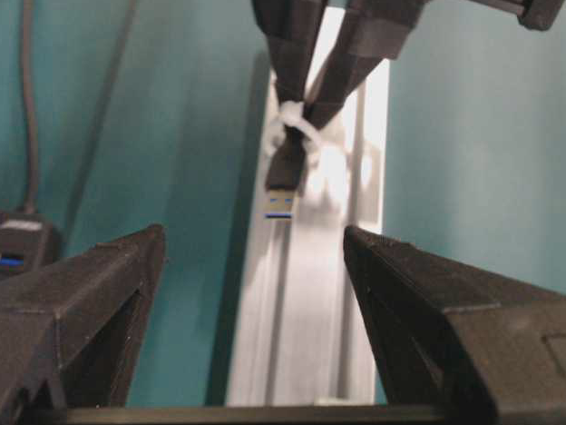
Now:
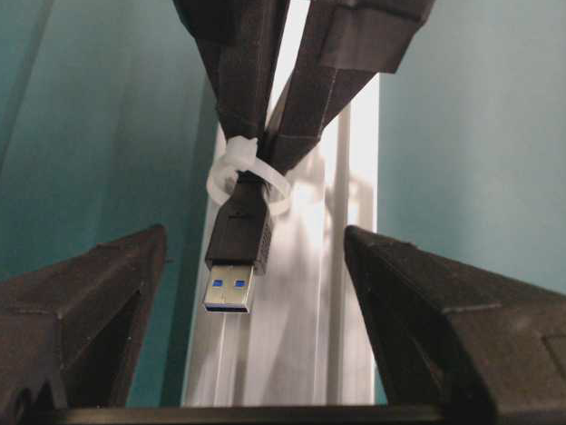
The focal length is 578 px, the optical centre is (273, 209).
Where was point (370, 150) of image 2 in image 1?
[378, 121]
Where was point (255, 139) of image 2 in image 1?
[300, 102]
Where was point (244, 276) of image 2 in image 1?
[290, 196]
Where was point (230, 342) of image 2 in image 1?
[275, 254]
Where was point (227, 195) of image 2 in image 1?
[276, 149]
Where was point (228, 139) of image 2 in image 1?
[281, 103]
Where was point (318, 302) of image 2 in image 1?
[338, 229]
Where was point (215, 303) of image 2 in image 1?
[273, 213]
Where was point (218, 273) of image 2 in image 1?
[273, 194]
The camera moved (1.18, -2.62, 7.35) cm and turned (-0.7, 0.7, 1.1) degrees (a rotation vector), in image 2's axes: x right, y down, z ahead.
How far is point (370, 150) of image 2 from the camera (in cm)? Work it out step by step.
In image 1: (378, 121)
Lens distortion: small
Without the rotation = (378, 121) rotated by (0.7, -0.7, -1.1) degrees = (369, 112)
Disparity in y = 112 - 150 = -38 px
Pixels from centre = 112 - 209 = -97 px
Depth = (focal length × move down - pixels from centre × move ahead) / disparity = (578 × (-2.62) - (-97) × 7.35) / (-38) = (-1514.36 - (-712.95)) / (-38) = -801.41 / (-38) = 21.1 cm
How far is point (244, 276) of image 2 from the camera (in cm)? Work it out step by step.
In image 1: (290, 196)
Lens distortion: small
Without the rotation = (290, 196) rotated by (0.7, -0.7, -1.1) degrees = (283, 189)
Disparity in y = 189 - 276 = -87 px
Pixels from centre = 189 - 209 = -20 px
Depth = (focal length × move down - pixels from centre × move ahead) / disparity = (578 × (-2.62) - (-20) × 7.35) / (-87) = (-1514.36 - (-147)) / (-87) = -1367.36 / (-87) = 15.7 cm
